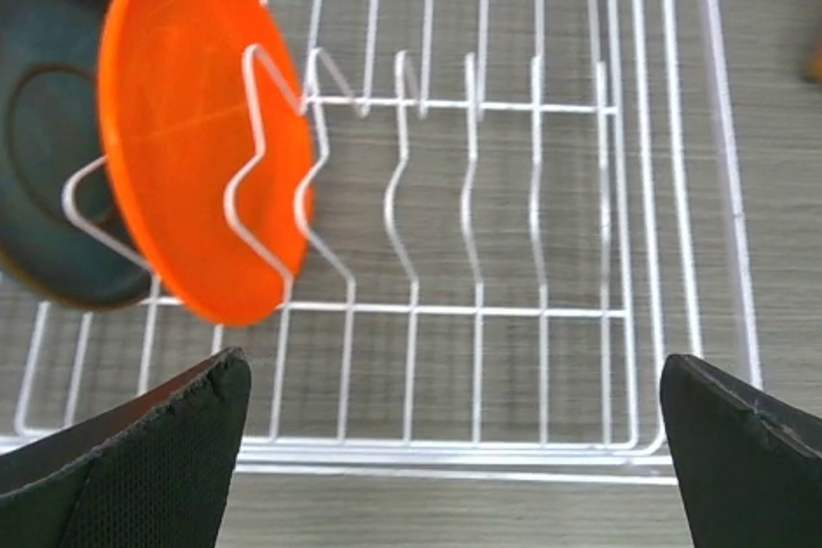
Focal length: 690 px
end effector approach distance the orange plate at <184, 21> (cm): 16.9
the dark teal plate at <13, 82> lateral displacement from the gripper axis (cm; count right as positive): -17.2
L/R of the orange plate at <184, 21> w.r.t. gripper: left
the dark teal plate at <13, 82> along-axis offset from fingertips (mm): 144
